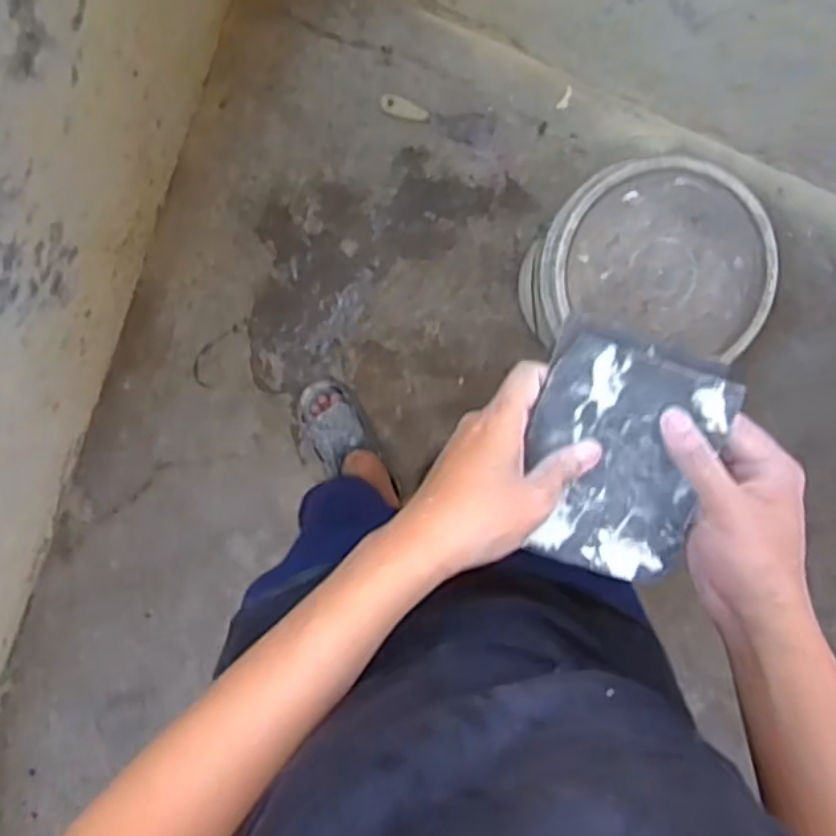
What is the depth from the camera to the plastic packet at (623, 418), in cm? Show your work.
Edges: (662, 345), (580, 567)
Actual span across the view: about 14.8 cm
Apparent span = sqrt((662 - 580)^2 + (567 - 345)^2) = 237 px
Focal length: about 760 px
Depth = focal length * actual span / apparent span = 760 * 14.8 / 237 = 47.5 cm
